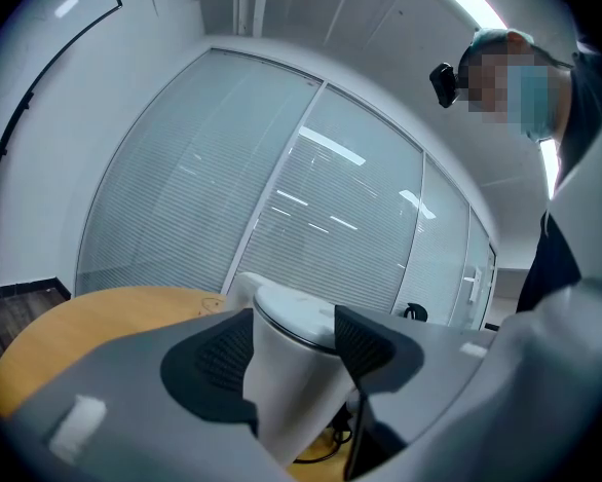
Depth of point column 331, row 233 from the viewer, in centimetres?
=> Roughly 90.0 centimetres.
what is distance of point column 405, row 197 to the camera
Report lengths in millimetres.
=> Roughly 1055 millimetres.
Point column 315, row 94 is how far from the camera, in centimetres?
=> Roughly 89.8 centimetres.
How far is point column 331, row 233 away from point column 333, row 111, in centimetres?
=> Roughly 91.9 centimetres.
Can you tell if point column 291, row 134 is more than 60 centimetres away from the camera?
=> Yes.
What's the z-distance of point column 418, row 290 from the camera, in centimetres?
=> Roughly 108.5 centimetres.
